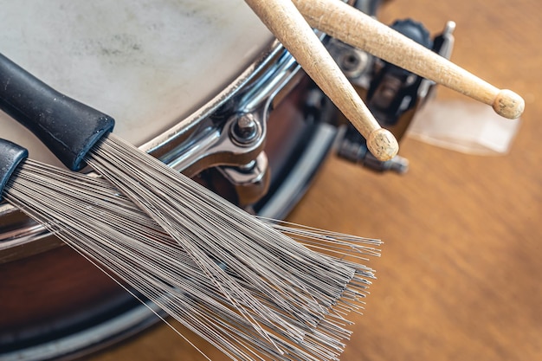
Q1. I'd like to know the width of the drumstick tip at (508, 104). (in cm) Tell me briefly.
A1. About 1.0 cm.

